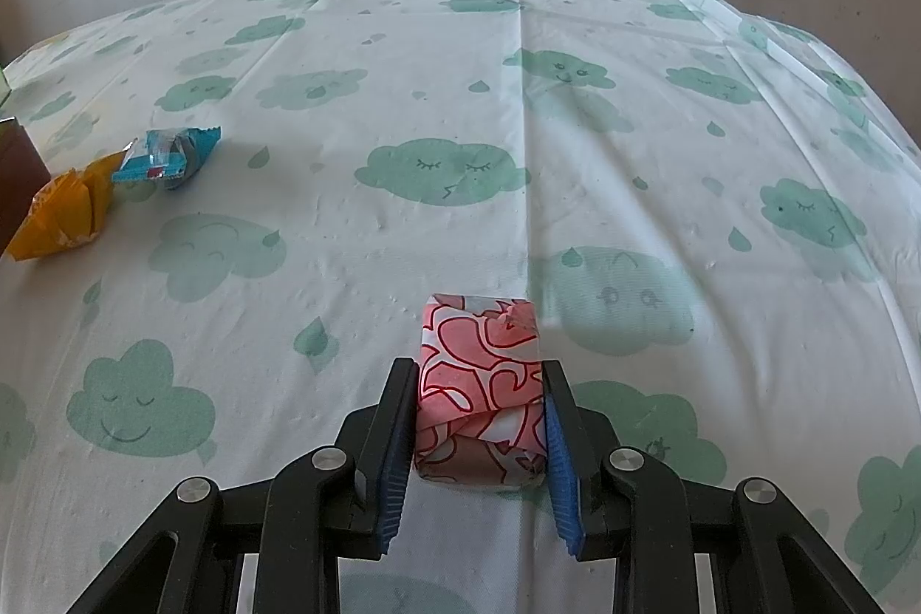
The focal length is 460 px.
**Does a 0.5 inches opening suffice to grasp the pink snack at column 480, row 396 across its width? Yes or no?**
no

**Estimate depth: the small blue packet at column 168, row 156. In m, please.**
The distance from the camera to the small blue packet at column 168, row 156 is 0.164 meters.

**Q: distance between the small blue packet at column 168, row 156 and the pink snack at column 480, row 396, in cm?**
A string stretched from the small blue packet at column 168, row 156 to the pink snack at column 480, row 396 would measure 16.7 centimeters.

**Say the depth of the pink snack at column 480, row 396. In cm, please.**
The camera sees the pink snack at column 480, row 396 at a depth of 9.9 centimeters.

